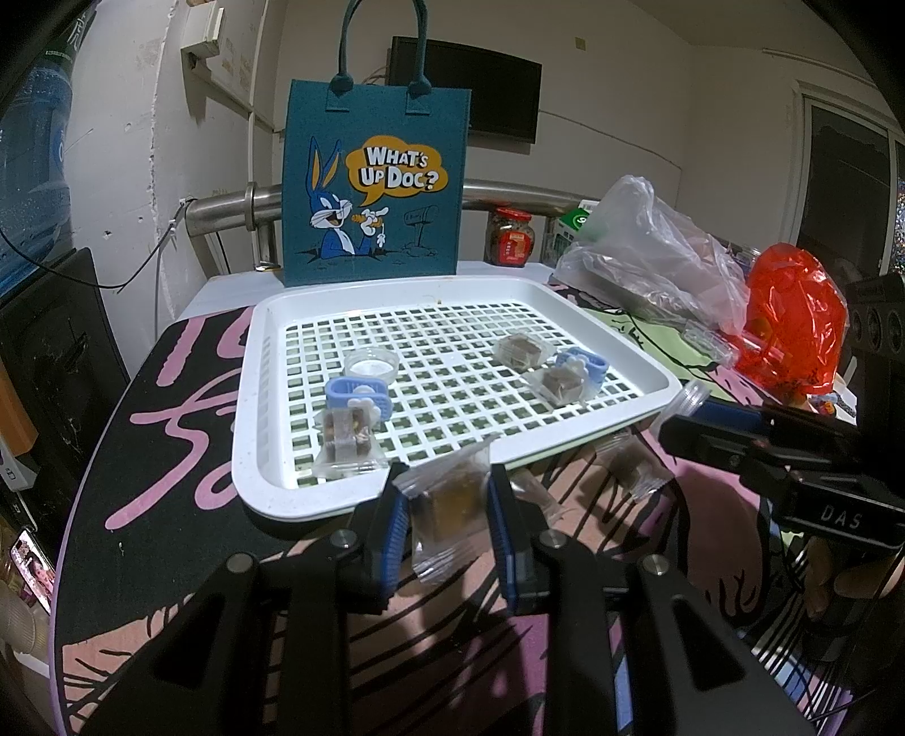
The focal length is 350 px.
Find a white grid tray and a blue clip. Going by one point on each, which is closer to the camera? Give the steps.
White grid tray: pixel (451, 394), depth ≈ 24.0 cm
Blue clip: pixel (340, 389), depth ≈ 20.9 cm
Comparison: 20.9 < 24.0
Closer: blue clip
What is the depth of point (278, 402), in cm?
21.4
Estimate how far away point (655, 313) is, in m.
0.423
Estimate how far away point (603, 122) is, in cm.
147.6
